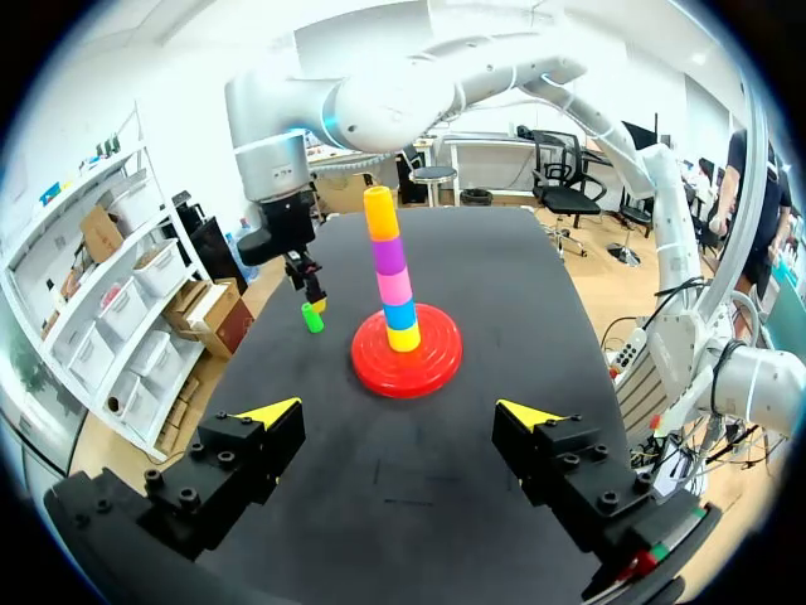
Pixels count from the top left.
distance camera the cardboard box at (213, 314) 1.27 m
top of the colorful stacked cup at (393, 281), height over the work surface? 0.26 m
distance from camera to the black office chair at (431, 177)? 1.72 m
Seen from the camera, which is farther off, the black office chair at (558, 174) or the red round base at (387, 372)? the black office chair
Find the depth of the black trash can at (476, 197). 2.28 m
